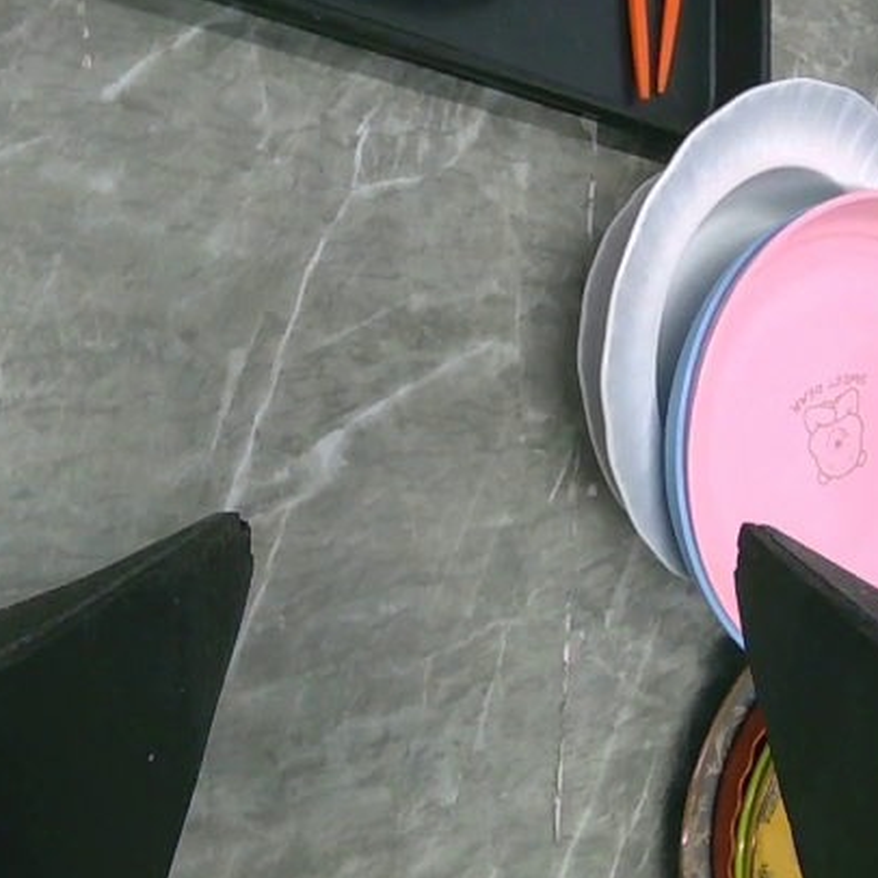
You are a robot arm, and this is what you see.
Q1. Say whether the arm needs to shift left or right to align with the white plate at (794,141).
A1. right

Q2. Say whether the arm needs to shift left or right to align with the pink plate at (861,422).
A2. right

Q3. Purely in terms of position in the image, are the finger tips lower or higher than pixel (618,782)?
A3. higher

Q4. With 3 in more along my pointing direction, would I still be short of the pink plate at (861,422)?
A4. yes

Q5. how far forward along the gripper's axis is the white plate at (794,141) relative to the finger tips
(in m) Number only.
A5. 0.216

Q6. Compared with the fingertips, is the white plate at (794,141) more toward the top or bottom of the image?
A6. top

